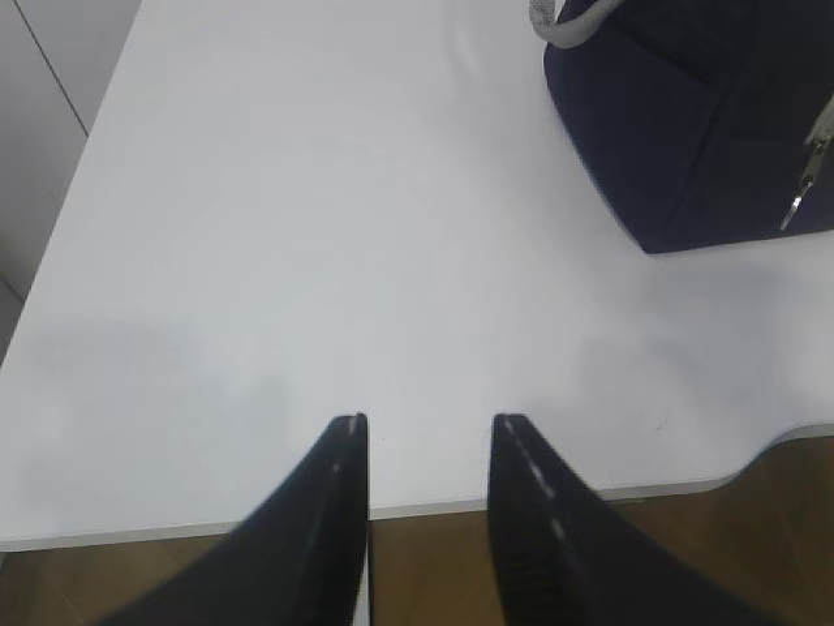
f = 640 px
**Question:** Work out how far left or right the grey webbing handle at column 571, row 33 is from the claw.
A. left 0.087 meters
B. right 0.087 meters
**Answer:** B

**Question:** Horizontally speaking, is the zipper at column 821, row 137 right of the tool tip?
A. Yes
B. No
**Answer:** A

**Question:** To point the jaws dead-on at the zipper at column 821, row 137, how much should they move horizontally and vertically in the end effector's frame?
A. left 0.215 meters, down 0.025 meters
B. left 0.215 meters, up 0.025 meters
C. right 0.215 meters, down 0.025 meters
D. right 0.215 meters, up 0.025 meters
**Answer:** D

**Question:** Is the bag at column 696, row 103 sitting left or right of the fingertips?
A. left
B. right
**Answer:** B

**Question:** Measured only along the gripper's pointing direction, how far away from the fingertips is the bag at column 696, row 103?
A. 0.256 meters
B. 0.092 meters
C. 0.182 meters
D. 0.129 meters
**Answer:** A

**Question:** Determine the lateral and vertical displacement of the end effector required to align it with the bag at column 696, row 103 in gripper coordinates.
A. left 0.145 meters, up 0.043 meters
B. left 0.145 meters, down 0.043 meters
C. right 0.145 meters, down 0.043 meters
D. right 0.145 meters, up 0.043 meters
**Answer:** D

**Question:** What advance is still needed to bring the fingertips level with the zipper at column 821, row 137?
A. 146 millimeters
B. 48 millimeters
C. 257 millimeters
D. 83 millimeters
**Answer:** C

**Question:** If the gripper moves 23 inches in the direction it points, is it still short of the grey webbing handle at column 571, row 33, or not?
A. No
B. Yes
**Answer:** A

